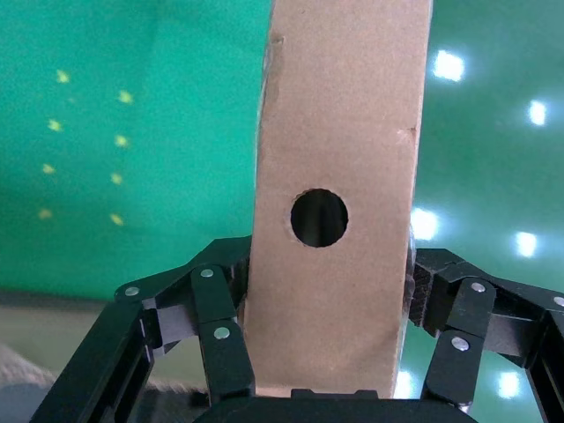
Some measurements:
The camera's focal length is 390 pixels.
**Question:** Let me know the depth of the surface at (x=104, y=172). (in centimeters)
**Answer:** 48.3 cm

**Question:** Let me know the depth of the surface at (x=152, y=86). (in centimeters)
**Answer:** 50.7 cm

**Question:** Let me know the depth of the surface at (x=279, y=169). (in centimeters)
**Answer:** 12.3 cm

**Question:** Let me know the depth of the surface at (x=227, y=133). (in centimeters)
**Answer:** 54.6 cm

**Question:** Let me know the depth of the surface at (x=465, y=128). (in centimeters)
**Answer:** 69.1 cm

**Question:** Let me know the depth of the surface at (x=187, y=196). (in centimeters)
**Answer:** 52.1 cm

